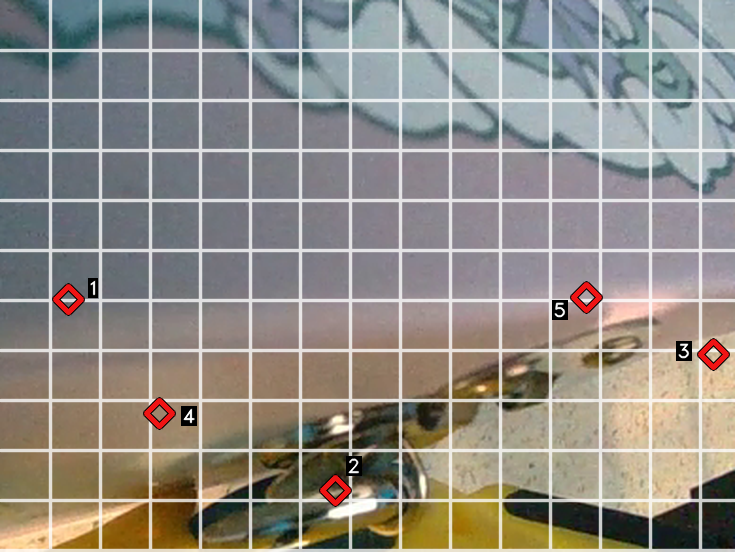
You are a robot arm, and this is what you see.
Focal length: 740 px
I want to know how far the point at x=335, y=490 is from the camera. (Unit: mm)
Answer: Estimated at 72 mm.
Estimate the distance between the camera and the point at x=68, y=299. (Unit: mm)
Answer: The depth is 37 mm.
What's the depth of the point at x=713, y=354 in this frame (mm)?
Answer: It's roughly 382 mm from the lens.
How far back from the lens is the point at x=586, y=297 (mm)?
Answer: 65 mm, roughly.
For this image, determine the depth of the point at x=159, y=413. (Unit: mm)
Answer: 51 mm, roughly.
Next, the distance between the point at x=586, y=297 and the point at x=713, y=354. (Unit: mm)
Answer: About 353 mm apart.
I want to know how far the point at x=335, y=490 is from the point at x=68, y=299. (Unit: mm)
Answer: That's roughly 42 mm.
